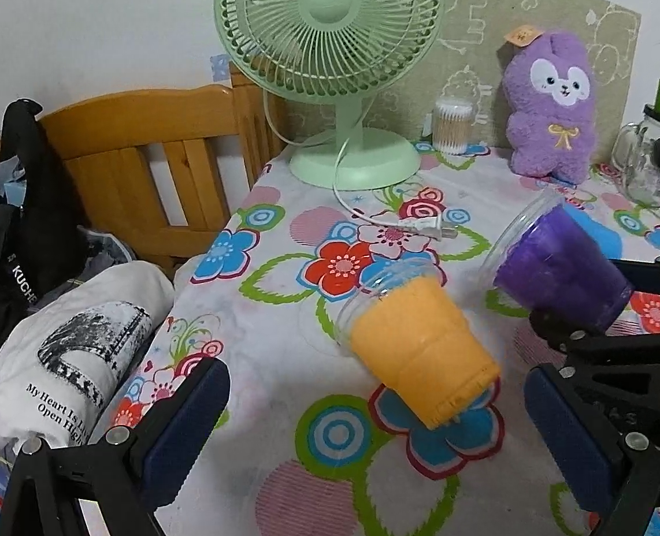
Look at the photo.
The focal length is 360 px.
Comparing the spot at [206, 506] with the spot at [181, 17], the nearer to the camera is the spot at [206, 506].
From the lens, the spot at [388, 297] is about 188 mm away.
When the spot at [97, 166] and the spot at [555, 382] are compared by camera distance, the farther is the spot at [97, 166].
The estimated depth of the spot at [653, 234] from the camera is 304 mm.
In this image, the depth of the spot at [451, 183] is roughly 407 mm.
